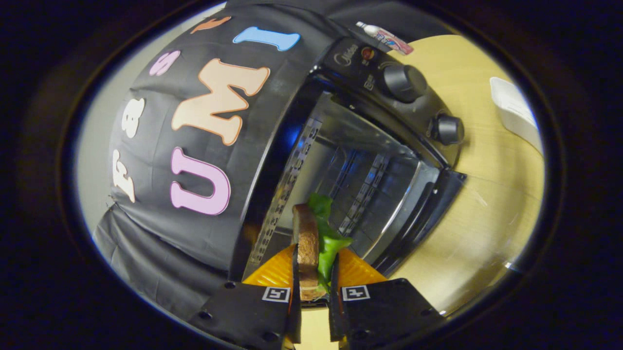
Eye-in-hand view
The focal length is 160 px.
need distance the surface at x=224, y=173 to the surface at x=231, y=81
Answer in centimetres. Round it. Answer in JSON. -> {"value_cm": 40}
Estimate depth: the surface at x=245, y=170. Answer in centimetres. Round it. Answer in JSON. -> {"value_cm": 53}
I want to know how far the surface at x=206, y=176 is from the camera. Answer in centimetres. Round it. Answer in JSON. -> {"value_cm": 49}
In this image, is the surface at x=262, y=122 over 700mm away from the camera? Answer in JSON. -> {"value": false}
